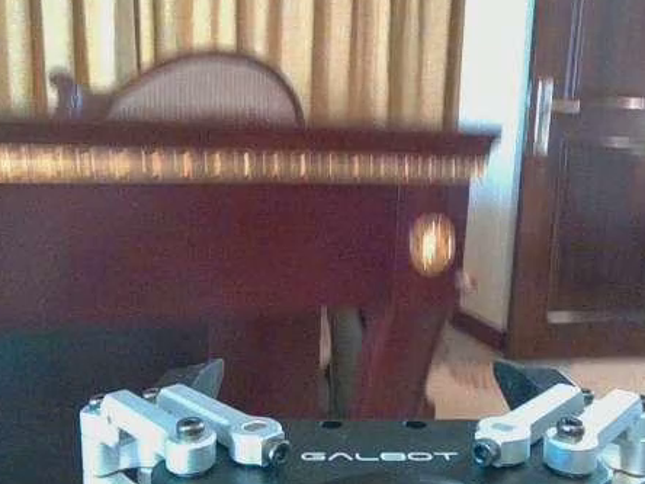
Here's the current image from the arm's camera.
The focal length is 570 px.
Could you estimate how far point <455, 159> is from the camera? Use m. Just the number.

0.47

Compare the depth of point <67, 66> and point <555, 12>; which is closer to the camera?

point <555, 12>

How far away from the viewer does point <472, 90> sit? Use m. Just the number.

2.29

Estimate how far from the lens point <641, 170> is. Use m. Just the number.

1.98

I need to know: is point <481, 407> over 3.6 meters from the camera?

Nope.

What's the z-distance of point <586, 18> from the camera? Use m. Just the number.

1.87

